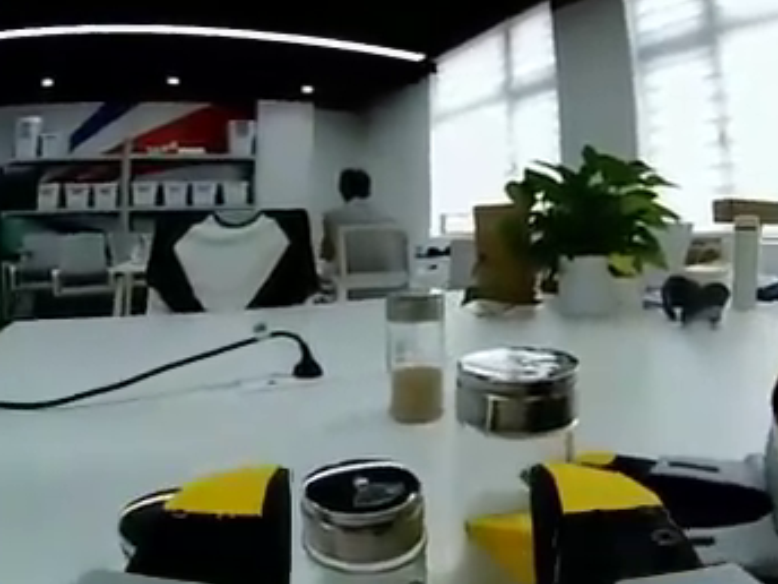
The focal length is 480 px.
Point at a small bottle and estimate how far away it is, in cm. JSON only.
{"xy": [412, 311], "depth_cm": 42.5}
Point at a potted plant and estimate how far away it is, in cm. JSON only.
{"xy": [593, 213], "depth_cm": 93.4}
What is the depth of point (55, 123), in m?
4.011
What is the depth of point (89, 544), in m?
0.193
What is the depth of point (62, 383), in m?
0.456
